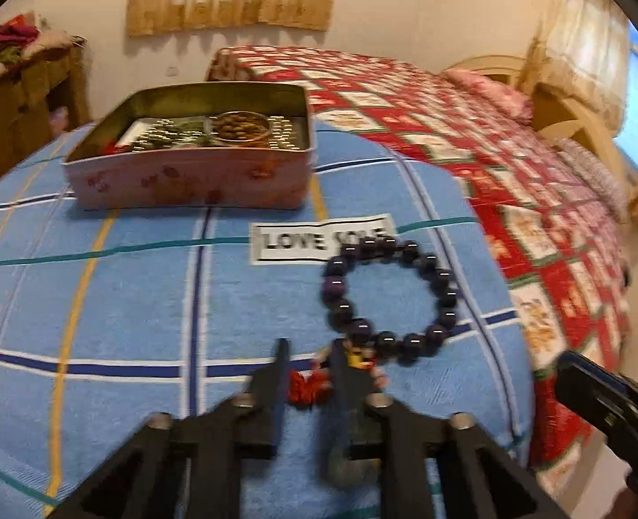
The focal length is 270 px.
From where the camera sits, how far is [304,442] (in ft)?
0.317

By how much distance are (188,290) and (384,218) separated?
13.8 cm

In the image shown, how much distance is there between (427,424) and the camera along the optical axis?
0.220ft

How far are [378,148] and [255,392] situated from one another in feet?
0.801

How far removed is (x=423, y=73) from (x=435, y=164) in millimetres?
1520

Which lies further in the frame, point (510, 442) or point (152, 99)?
point (152, 99)

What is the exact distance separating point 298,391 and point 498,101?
6.211 feet

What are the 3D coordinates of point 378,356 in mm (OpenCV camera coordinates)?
(30, 47, 128)

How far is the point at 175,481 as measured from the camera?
4.5 centimetres

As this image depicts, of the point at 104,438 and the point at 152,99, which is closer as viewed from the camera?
the point at 104,438

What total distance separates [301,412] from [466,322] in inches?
4.16

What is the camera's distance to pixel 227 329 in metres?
0.126

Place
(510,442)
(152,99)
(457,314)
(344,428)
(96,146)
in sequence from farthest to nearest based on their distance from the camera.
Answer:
(152,99)
(96,146)
(457,314)
(510,442)
(344,428)

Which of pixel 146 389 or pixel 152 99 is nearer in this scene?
pixel 146 389

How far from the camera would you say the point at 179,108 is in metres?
0.248

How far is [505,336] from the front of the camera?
137mm

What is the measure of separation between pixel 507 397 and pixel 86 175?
30.6 cm

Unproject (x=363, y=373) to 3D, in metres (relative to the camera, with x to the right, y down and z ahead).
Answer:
(0.017, 0.042, 0.095)

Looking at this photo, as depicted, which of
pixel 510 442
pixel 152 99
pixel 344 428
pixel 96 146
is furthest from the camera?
pixel 152 99

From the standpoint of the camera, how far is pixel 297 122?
262 mm

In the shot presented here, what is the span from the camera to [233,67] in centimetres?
71.8

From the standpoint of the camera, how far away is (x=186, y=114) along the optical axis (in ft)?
0.843

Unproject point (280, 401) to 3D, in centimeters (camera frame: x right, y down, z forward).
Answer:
(-1.2, 4.5, 7.9)
